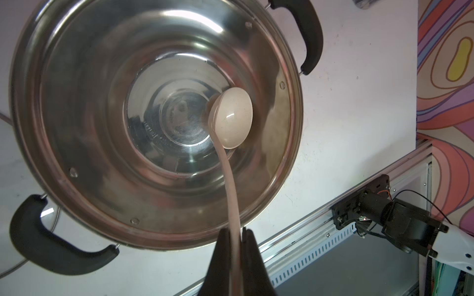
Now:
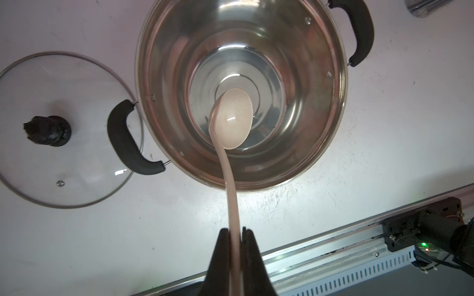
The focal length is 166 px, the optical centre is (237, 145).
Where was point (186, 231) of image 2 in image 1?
[143, 266]
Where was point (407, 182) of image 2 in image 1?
[351, 169]
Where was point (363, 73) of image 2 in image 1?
[312, 72]
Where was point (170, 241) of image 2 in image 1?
[126, 280]
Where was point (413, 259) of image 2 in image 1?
[355, 229]
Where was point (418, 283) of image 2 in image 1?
[358, 246]
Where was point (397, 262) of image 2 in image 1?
[343, 236]
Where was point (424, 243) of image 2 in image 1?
[362, 216]
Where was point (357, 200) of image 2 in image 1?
[311, 194]
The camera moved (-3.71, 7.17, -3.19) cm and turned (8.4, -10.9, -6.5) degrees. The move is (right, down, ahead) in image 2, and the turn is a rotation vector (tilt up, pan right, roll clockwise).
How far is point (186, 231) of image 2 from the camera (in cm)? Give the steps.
Match in image 1: (143, 266)
Lens distortion: small, but non-square pixels can throw off triangulation
Estimated depth ≈ 33.1 cm
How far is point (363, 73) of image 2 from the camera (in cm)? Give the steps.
Match in image 1: (312, 72)
Lens distortion: small
Corrected for the turn = (312, 72) rotated by (-8.4, 10.9, 6.5) degrees = (356, 104)
Parallax in y = 104 - 73 = 31 px
Pixels from centre = 104 - 145 = -41 px
Depth = (focal length * move down - pixels from centre * move ahead) / parallax = (166 * 7.17 - (-41) * (-3.19)) / 31 = (1190.22 - 130.79) / 31 = 1059.43 / 31 = 34.2 cm
